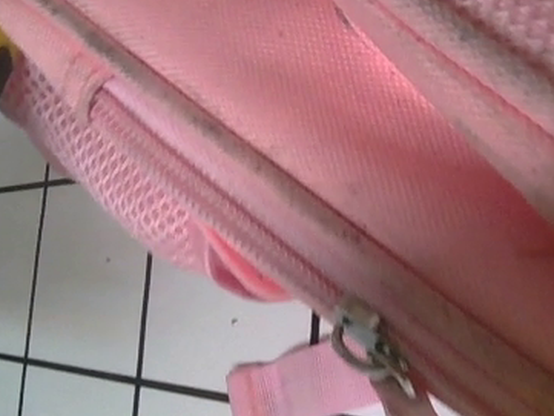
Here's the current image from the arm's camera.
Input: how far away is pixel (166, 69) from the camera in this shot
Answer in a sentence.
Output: The camera is 0.105 m from pixel (166, 69).
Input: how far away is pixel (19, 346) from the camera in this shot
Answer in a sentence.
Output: The camera is 0.353 m from pixel (19, 346).
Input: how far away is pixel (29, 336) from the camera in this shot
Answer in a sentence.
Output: The camera is 0.347 m from pixel (29, 336).
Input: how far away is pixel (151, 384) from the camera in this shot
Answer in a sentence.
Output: The camera is 0.274 m from pixel (151, 384).
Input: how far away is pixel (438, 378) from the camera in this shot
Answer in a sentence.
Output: The camera is 0.086 m from pixel (438, 378).
